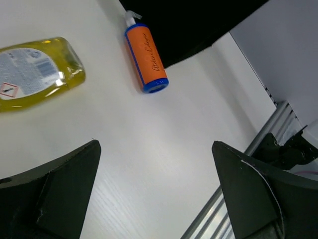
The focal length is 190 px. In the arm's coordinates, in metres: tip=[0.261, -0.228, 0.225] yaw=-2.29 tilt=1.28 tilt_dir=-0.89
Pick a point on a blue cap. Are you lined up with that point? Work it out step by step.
Blue cap: at (156, 85)
Where the gripper would land, going straight down: (96, 172)
Offset right in the image ≈ 0.085 m
Offset up in the image ≈ 0.167 m
Image right, in the arm's axes = (cos(yaw), sin(yaw)) = (cos(-2.29), sin(-2.29)) = (-0.659, -0.752)
Image up, in the arm's axes = (-sin(yaw), cos(yaw)) = (0.752, -0.659)
Move = offset right * image right + offset up * image up = 0.085 * (-0.659, -0.752) + 0.167 * (0.752, -0.659) = (0.070, -0.174) m
Target = tip + move = (0.261, -0.228) + (0.070, -0.174) = (0.331, -0.402) m
Length of the move = sqrt(0.070^2 + (-0.174)^2) = 0.188 m
Lined up (within 0.02 m)? 0.188 >= 0.02, so no
